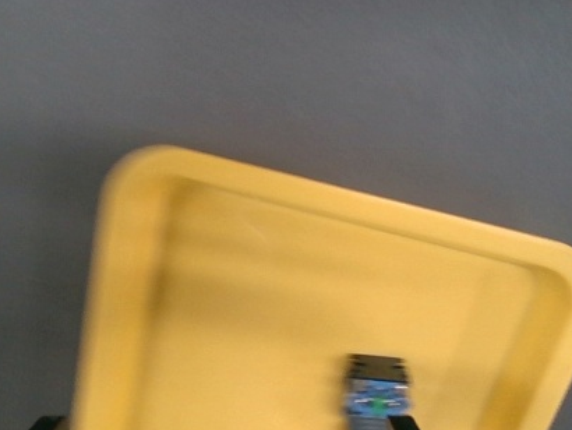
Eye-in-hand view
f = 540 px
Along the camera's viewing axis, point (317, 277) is 31.7 centimeters out.
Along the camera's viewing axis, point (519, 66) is 28.5 centimeters out.
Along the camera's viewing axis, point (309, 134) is 29.9 centimeters out.
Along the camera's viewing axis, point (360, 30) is 28.4 centimeters out.
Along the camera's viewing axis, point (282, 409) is 34.0 centimeters out.
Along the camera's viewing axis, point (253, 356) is 33.1 centimeters out.
